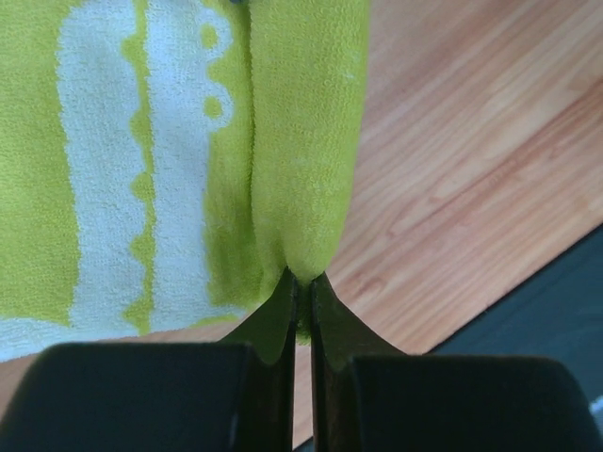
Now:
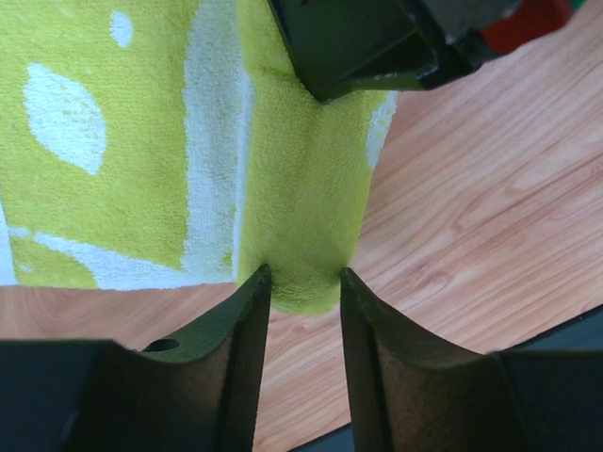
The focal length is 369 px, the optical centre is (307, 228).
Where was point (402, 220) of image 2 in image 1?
[343, 228]
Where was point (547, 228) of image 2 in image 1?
[460, 232]
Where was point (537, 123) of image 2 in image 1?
[452, 141]
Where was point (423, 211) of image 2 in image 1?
[361, 219]
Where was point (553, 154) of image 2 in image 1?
[463, 168]
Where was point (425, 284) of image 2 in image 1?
[362, 292]
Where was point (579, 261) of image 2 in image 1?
[483, 260]
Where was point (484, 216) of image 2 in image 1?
[412, 222]
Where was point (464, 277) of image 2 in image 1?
[396, 282]
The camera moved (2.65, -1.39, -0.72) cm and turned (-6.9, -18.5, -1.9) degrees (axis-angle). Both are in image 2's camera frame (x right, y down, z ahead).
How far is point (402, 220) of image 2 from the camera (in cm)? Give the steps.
Same point in image 1: (343, 228)
Lens distortion: small
With the camera's turn undone = (343, 228) rotated by (6.9, 18.5, 1.9) degrees = (474, 184)
Disparity in x = 474 − 402 = 72 px
Pixels from centre = 474 − 307 = 167 px
Depth = (focal length × move right − pixels from centre × move ahead) ÷ disparity = (369 × 2.65 − 167 × (-0.72)) ÷ 72 = (977.85 − (-120.24)) ÷ 72 = 1098.09 ÷ 72 = 15.3 cm
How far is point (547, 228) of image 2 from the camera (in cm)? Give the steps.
Same point in image 1: (460, 232)
Lens distortion: small
With the camera's turn undone = (460, 232) rotated by (6.9, 18.5, 1.9) degrees = (630, 191)
Disparity in x = 630 − 547 = 83 px
Pixels from centre = 630 − 307 = 323 px
Depth = (focal length × move right − pixels from centre × move ahead) ÷ disparity = (369 × 2.65 − 323 × (-0.72)) ÷ 83 = (977.85 − (-232.56)) ÷ 83 = 1210.41 ÷ 83 = 14.6 cm
